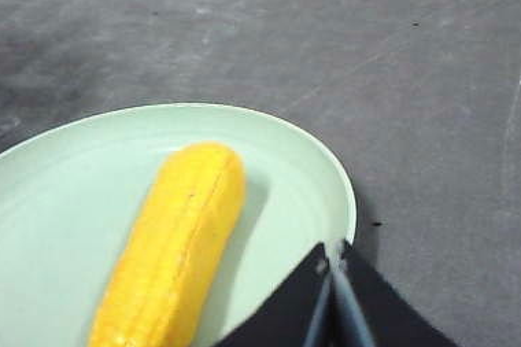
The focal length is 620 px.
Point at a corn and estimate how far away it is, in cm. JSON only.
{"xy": [147, 317], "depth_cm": 22.3}
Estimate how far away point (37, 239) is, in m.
0.304
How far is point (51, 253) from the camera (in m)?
0.296
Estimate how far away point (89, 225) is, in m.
0.311
